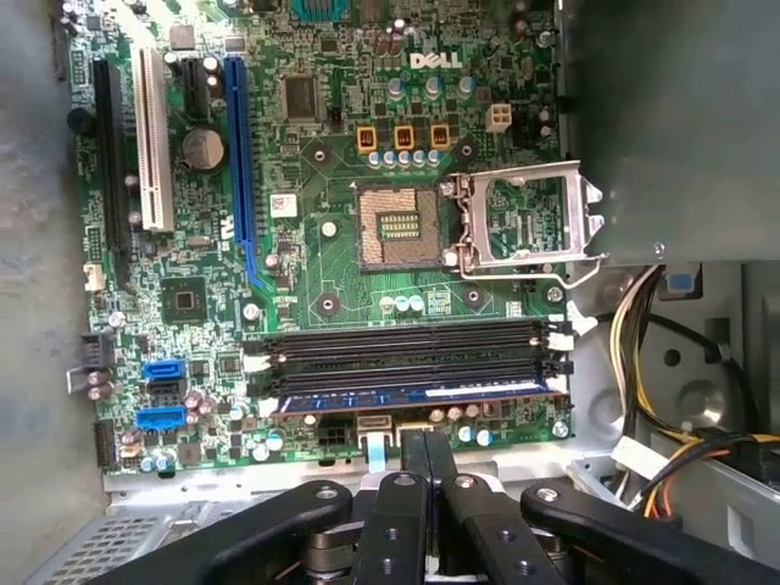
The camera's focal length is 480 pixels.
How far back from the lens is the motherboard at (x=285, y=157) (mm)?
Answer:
about 243 mm
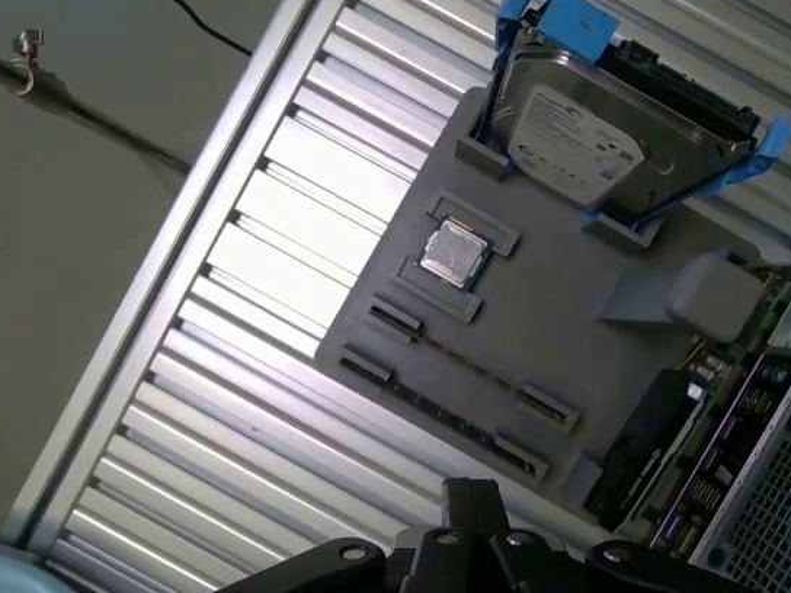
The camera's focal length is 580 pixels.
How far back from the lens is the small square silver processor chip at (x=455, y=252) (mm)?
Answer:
about 352 mm
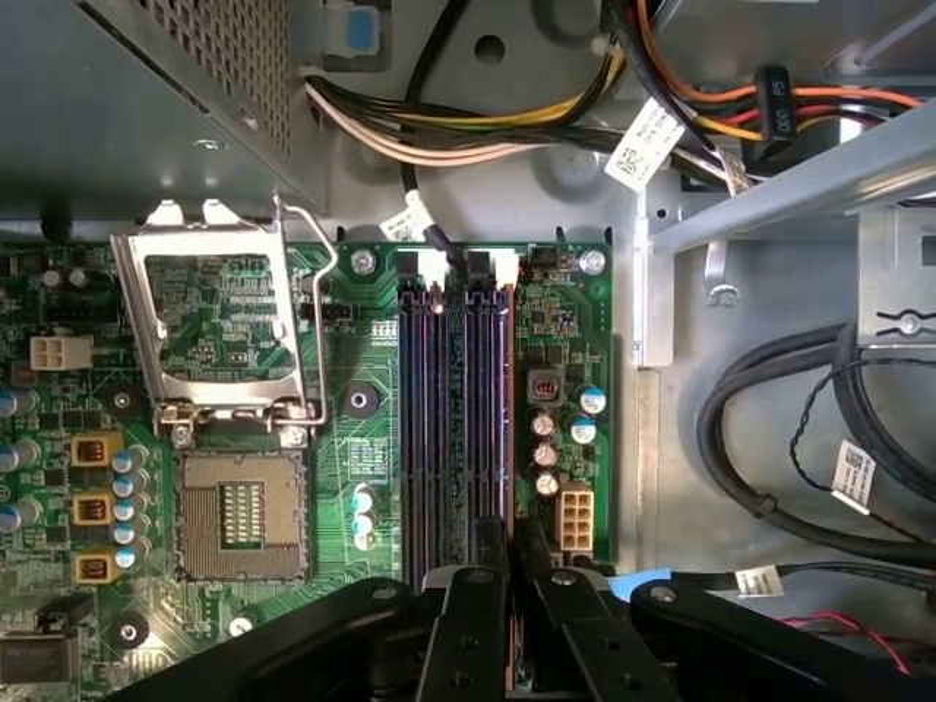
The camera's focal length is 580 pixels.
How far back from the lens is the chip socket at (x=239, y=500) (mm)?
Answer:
about 183 mm
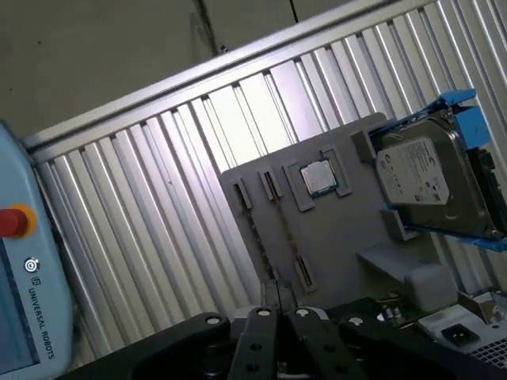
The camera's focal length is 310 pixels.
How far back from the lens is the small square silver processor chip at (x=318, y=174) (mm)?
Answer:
about 352 mm
